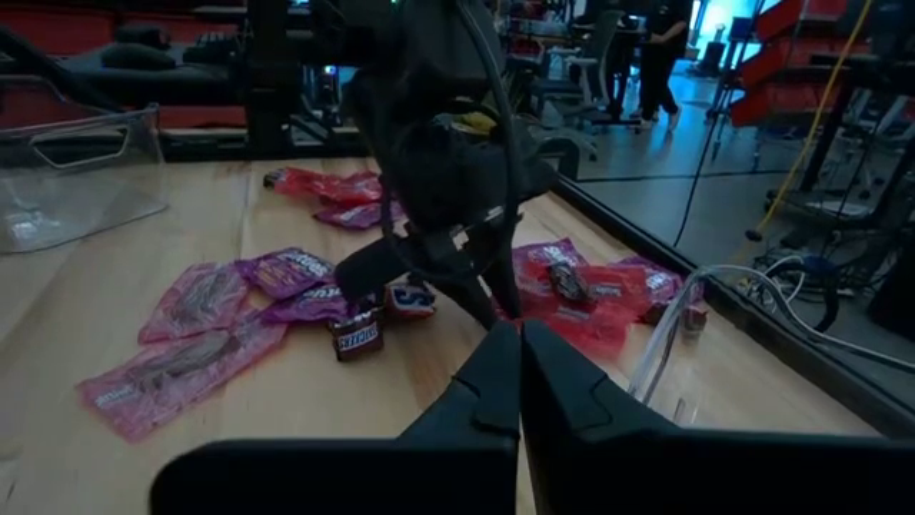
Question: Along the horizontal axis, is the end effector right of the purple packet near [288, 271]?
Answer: yes

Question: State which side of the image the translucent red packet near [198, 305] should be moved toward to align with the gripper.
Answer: right

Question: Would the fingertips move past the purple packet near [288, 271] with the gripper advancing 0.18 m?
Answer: no

